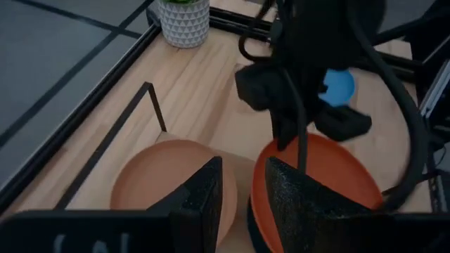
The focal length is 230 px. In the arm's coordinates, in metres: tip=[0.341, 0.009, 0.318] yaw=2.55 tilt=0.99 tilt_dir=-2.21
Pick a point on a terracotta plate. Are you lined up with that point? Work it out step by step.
Terracotta plate: pixel (164, 164)
Where the gripper would land, going straight down: below the image
Error right in the image ≈ -0.096 m
Error up in the image ≈ 0.131 m
Image right, in the arm's axes = (cos(yaw), sin(yaw)) = (cos(2.55), sin(2.55)) = (-0.830, 0.558)
Image up, in the arm's axes = (-sin(yaw), cos(yaw)) = (-0.558, -0.830)
Move = error right × image right + error up × image up = -0.096 × (-0.830, 0.558) + 0.131 × (-0.558, -0.830) = (0.007, -0.162) m
Target = tip + move = (0.341, 0.009) + (0.007, -0.162) = (0.348, -0.153) m
Distance to move = √(0.007² + (-0.162)²) = 0.162 m
Lined up (within 0.02 m)? 0.162 ≥ 0.02, so no
